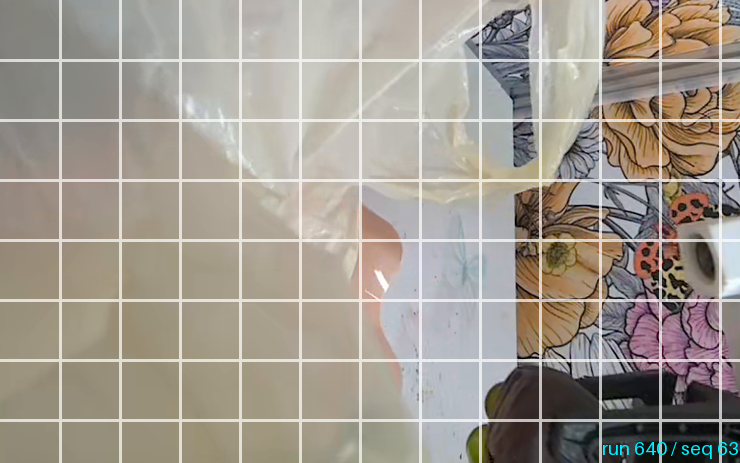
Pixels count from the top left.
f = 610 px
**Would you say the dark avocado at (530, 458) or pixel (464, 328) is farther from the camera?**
pixel (464, 328)

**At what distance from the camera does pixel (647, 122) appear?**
Maybe 36.2 in.

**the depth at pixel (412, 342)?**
25.2 in, roughly.

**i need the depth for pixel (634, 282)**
It's 34.9 in away.

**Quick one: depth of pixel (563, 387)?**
11.0 in, roughly.

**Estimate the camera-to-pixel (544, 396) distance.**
Approximately 11.0 in.

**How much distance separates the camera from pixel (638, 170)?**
36.0 in or so.

